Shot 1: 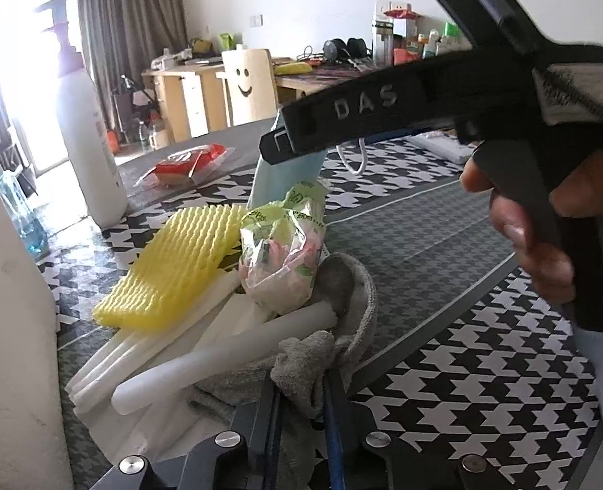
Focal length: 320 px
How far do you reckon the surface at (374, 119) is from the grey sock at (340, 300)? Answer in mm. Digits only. 87
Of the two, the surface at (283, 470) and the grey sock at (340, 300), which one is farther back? grey sock at (340, 300)
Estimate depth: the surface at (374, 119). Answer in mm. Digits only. 89
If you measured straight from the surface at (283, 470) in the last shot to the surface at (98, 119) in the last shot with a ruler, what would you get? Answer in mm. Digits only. 281
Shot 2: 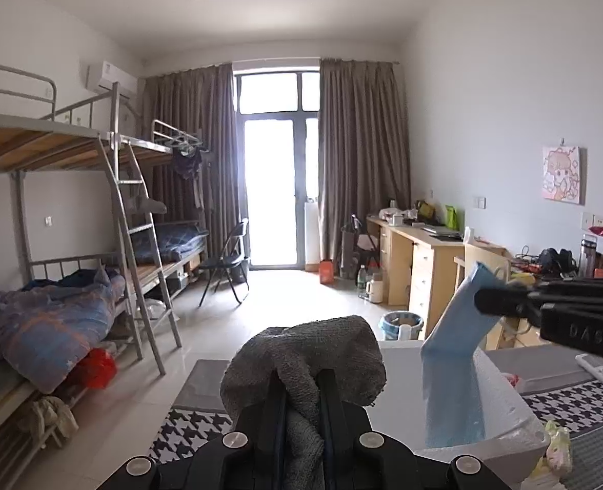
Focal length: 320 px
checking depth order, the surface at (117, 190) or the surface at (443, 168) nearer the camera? surface at (117, 190)
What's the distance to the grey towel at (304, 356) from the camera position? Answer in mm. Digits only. 104
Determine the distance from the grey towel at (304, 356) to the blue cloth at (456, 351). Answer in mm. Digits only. 172
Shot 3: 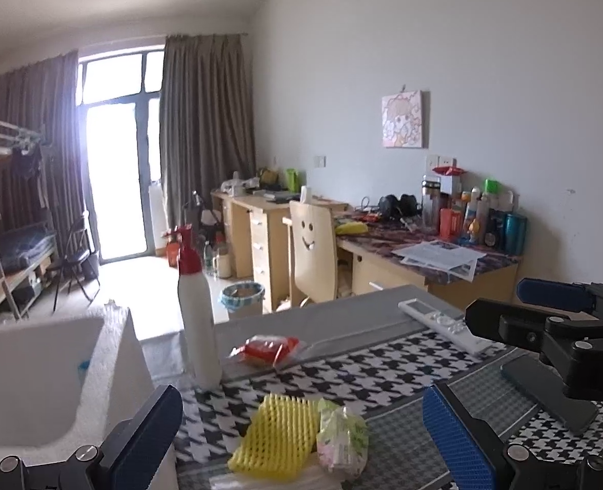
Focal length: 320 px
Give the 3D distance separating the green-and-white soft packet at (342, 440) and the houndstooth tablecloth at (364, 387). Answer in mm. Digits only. 120
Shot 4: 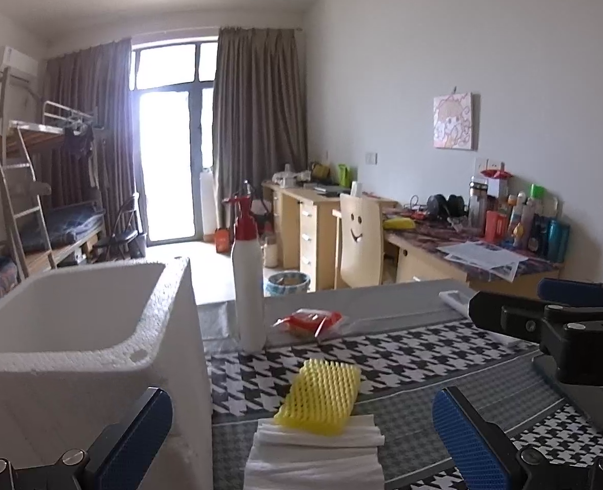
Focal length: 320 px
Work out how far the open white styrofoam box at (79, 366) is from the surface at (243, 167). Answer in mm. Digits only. 3733
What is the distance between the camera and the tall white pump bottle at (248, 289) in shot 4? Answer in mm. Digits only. 367
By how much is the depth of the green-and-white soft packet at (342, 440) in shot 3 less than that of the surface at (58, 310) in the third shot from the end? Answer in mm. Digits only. 829
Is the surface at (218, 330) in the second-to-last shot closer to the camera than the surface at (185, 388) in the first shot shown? no
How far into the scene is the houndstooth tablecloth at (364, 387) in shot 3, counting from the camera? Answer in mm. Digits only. 355
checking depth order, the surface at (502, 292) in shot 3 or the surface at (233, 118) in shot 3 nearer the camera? surface at (502, 292) in shot 3
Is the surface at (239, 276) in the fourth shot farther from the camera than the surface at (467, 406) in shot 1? yes
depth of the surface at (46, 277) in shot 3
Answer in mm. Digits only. 2481
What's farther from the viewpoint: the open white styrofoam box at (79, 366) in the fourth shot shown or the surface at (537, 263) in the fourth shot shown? surface at (537, 263) in the fourth shot shown
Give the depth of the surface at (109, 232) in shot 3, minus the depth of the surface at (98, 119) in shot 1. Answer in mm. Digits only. 3157
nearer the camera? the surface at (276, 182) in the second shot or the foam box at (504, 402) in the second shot foam box at (504, 402) in the second shot
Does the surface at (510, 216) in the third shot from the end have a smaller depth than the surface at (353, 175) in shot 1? no
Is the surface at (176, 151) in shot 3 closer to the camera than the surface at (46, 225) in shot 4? no
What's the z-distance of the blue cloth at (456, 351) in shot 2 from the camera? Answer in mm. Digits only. 218
